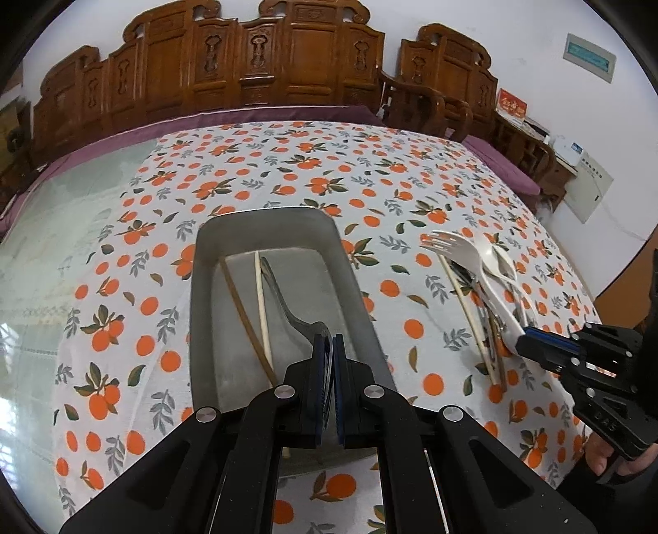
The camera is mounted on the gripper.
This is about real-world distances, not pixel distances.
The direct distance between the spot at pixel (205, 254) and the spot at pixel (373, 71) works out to 127 cm.
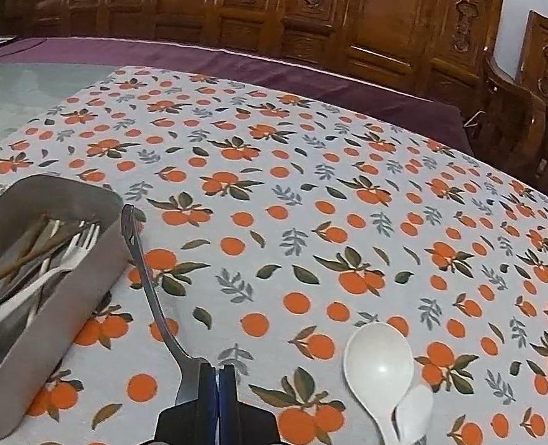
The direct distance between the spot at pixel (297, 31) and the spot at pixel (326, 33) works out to 9 cm.
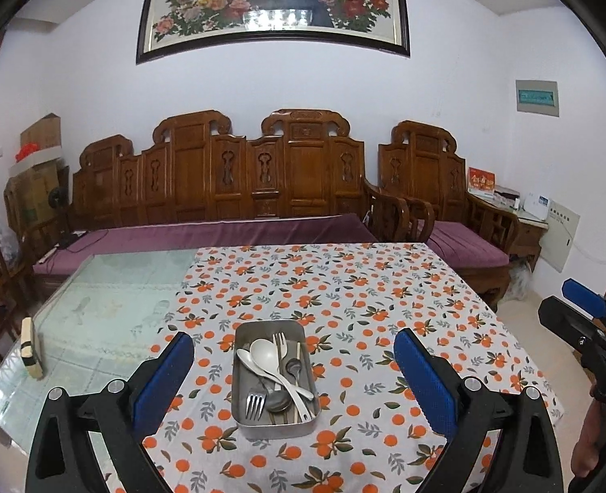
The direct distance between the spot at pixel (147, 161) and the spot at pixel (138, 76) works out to 66 cm.
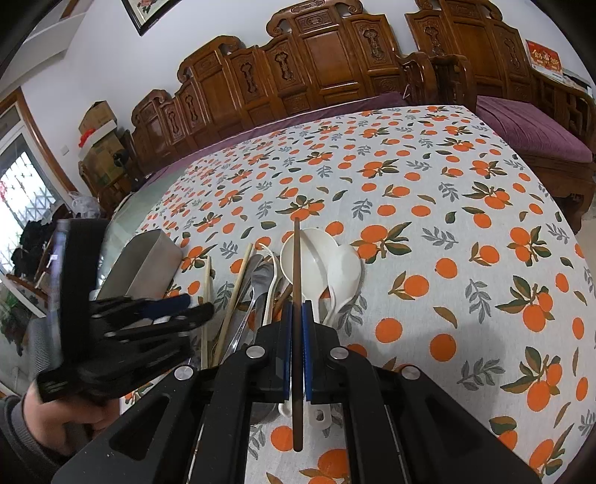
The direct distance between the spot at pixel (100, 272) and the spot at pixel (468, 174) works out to 85 cm.
